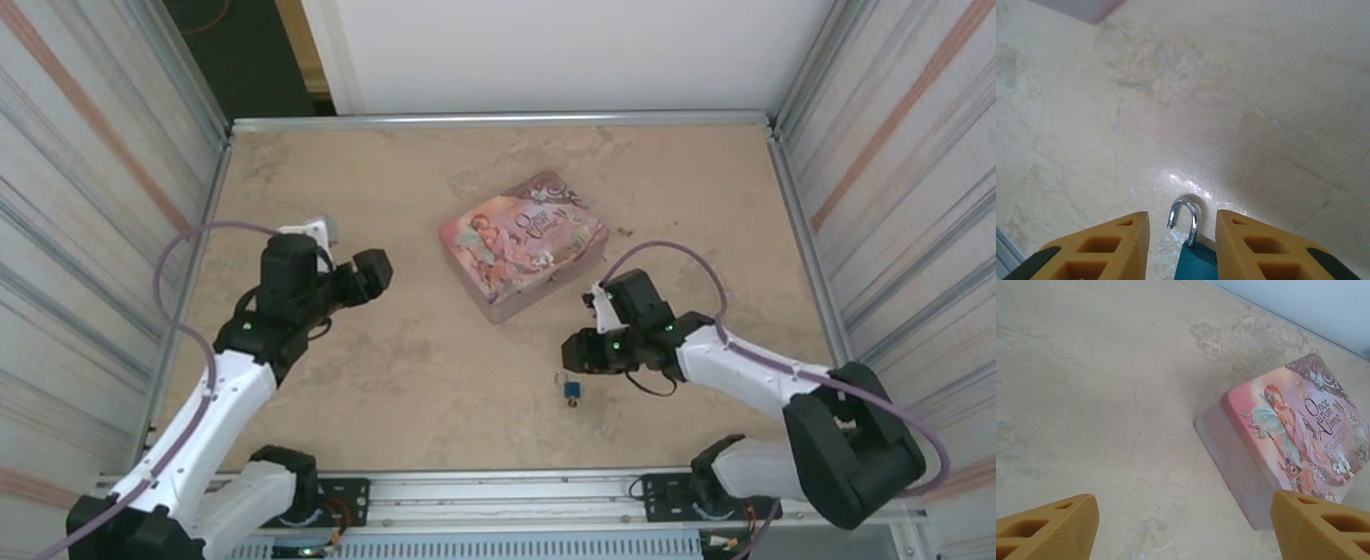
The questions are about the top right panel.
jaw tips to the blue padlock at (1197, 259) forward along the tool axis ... 1.1 cm
